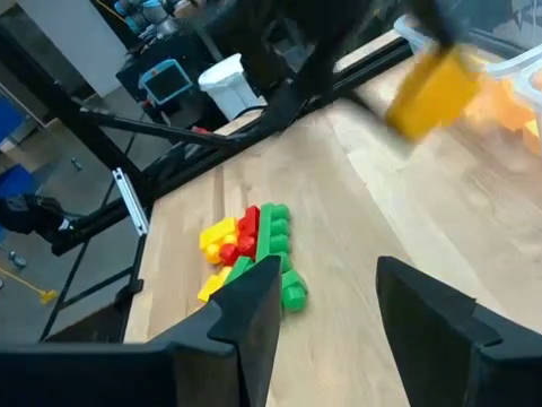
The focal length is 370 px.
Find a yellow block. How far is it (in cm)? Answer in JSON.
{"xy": [438, 88], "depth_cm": 24.1}
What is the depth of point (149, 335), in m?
0.525
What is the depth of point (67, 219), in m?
0.871
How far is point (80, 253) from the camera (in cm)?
300.6
